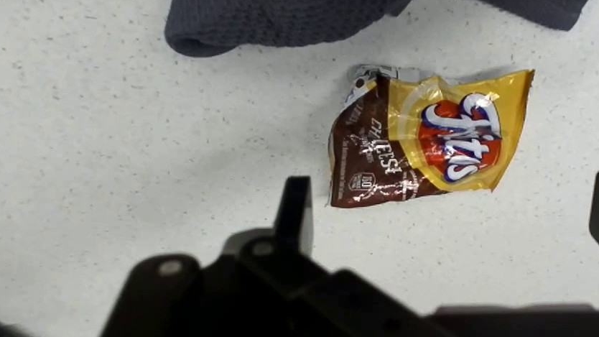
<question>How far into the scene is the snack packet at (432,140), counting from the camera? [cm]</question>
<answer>32.6 cm.</answer>
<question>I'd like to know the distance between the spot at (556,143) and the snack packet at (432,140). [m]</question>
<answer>0.109 m.</answer>
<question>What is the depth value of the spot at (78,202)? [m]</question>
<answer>0.418 m.</answer>
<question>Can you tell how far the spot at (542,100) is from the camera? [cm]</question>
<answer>34.2 cm.</answer>
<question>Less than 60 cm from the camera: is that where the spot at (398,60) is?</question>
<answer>Yes.</answer>
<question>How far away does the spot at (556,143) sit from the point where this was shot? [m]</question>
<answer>0.364 m.</answer>
